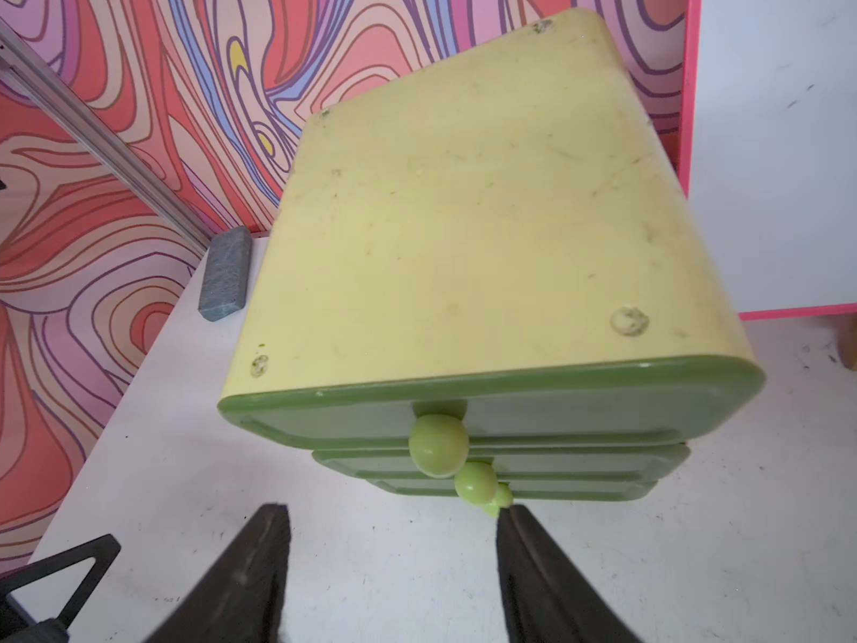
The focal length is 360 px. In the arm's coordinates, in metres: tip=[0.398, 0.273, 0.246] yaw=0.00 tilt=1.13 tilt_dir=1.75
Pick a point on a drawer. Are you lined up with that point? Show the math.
Drawer: at (481, 223)
Where the gripper would land if lowered straight down: (510, 579)
Gap right in the picture ≈ 0.034 m (measured parallel to the ground, though from here the point appears left of the landing spot)
Gap up in the picture ≈ 0.104 m
Picture right, in the arm's axes = (cos(yaw), sin(yaw)) = (cos(0.00), sin(0.00)) = (1.000, 0.000)
Picture up, in the arm's axes = (-sin(yaw), cos(yaw)) = (0.000, 1.000)
Move = gap right × picture right + gap up × picture up = 0.034 × (1.000, 0.000) + 0.104 × (0.000, 1.000) = (0.034, 0.104) m
New position = tip + move = (0.398, 0.273) + (0.034, 0.104) = (0.432, 0.377) m
Distance to move = √(0.034² + 0.104²) = 0.109 m
Lined up (within 0.02 m)? 0.109 ≥ 0.02, so no
